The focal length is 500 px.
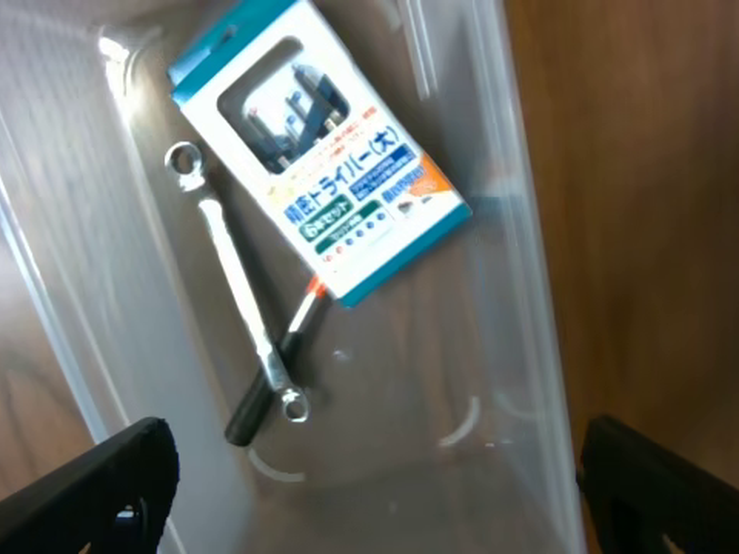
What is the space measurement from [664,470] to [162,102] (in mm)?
267

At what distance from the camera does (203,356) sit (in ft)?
0.971

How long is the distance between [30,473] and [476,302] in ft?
0.975

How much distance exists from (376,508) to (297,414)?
87 mm

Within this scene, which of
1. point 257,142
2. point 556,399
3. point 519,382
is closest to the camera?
point 556,399

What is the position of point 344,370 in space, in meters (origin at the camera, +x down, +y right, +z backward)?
(0.056, -0.015, -0.303)

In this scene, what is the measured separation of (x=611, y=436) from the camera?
0.085 meters

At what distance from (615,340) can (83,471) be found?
30.4 cm

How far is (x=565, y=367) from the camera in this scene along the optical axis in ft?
1.014

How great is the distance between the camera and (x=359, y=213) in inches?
9.29

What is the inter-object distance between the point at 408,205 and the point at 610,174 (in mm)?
127

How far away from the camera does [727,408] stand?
0.323m

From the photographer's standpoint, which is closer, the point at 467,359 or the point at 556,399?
the point at 556,399

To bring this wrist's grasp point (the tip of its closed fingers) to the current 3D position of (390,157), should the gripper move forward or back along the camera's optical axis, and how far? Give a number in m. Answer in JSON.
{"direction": "forward", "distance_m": 0.135}

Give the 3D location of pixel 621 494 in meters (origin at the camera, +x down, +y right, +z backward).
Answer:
(0.036, 0.042, -0.082)

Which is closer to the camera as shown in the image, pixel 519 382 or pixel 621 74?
pixel 621 74

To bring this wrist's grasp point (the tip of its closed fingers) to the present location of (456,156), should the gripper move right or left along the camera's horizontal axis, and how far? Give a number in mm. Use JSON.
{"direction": "right", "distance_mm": 48}

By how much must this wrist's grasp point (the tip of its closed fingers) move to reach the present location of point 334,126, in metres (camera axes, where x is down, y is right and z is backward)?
(-0.103, -0.016, -0.132)

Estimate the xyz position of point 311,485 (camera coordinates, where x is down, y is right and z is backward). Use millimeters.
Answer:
(135, -37, -323)

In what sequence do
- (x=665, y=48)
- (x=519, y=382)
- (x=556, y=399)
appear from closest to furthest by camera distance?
(x=556, y=399)
(x=665, y=48)
(x=519, y=382)

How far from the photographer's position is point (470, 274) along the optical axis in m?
0.290

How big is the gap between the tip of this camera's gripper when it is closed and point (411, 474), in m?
0.250

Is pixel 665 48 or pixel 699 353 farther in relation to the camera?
pixel 699 353

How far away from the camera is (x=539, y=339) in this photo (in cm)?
20.4

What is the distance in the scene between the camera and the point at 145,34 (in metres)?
0.249

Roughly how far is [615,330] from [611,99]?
135 mm

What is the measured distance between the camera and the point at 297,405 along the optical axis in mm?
307
